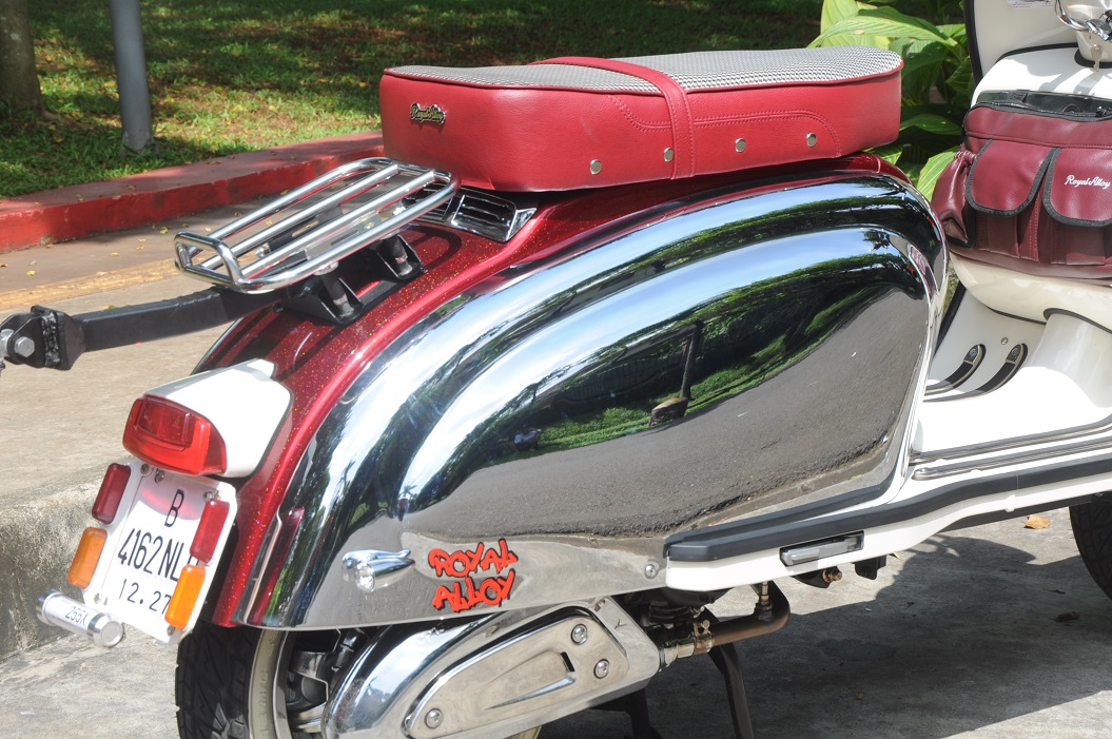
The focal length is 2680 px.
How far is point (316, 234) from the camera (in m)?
2.656
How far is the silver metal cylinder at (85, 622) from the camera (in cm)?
262.0
